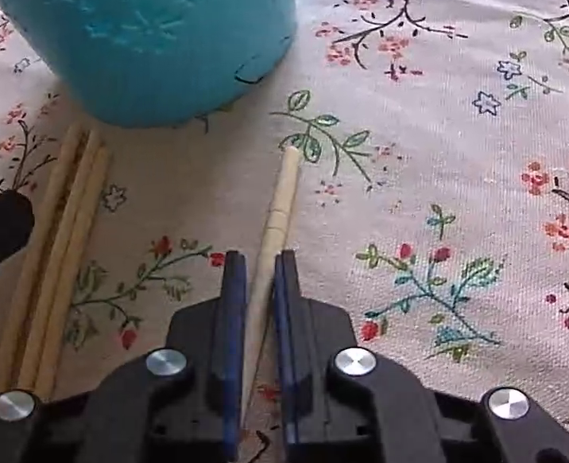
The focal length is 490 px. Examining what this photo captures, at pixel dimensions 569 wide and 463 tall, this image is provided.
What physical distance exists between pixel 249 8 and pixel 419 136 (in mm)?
66

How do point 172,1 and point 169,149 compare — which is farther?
point 169,149

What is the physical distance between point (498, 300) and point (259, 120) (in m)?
0.094

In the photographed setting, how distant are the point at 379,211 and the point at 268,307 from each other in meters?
0.041

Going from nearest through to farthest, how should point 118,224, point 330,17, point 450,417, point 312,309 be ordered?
point 450,417, point 312,309, point 118,224, point 330,17

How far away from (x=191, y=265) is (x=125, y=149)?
0.054 meters

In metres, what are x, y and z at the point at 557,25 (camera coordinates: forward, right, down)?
(0.154, 0.106, -0.074)

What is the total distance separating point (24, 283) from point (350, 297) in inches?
4.04

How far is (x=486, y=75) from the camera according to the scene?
0.150 metres

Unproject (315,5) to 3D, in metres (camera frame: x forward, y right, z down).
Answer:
(0.180, 0.013, -0.089)

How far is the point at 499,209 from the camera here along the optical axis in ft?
0.422

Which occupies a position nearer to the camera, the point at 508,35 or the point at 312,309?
the point at 312,309

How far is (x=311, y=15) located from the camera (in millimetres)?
178

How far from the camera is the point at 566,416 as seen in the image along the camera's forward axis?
99 millimetres

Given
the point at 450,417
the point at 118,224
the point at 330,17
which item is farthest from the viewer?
the point at 330,17

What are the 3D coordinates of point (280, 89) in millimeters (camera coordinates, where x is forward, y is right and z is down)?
(163, -1, -49)

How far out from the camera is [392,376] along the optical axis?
0.080m

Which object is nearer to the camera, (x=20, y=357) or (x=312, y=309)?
(x=312, y=309)

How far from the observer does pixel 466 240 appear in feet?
0.417

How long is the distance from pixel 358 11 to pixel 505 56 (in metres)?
0.060

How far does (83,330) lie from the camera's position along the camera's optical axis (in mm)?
135

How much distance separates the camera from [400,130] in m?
0.147

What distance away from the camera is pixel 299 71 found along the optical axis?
16.6 cm
